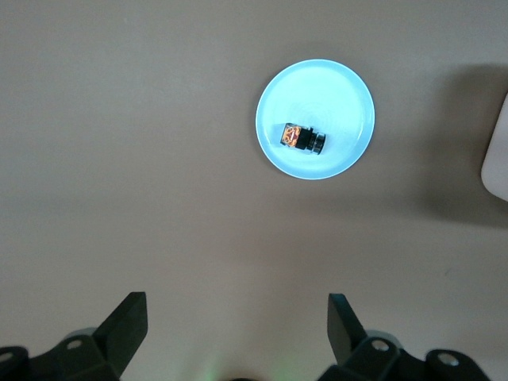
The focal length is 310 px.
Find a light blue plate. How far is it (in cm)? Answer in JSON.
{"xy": [320, 94], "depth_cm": 48.8}
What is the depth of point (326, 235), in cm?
55.5
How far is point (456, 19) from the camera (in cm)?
45.5
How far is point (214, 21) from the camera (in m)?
0.471
